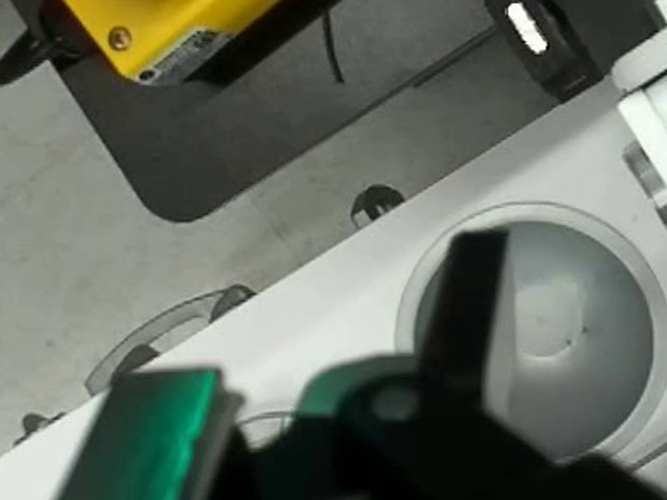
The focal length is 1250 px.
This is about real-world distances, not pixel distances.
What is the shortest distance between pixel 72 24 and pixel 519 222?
1.113 feet

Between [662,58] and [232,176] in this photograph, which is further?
[232,176]

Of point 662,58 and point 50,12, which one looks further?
point 50,12

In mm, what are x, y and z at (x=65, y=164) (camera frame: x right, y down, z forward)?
(-251, -86, 1306)

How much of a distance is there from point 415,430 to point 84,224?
4.003ft

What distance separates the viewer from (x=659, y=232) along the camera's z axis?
0.72 m

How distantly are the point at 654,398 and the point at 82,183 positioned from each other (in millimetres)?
727

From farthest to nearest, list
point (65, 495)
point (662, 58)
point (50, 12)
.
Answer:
point (50, 12) → point (662, 58) → point (65, 495)

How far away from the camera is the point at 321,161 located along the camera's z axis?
4.073 ft

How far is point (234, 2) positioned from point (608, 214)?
0.36 meters

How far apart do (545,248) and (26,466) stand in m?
0.34

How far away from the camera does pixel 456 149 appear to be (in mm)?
1206

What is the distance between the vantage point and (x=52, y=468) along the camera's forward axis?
0.83m

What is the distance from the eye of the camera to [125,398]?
121mm

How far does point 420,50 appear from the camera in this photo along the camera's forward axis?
1.541 feet

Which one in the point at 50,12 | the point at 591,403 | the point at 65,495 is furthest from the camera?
the point at 591,403

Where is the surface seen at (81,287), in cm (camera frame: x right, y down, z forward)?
(-23.6, 3.3, 131.9)

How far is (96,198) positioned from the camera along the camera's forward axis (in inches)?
51.29

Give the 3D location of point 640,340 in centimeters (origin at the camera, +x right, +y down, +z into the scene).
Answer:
(18.1, 5.6, 73.6)

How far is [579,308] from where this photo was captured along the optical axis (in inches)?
29.86

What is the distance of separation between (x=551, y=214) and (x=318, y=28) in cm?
29.9

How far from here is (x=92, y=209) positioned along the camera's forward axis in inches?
51.37

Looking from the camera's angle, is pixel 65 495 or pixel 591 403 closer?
pixel 65 495
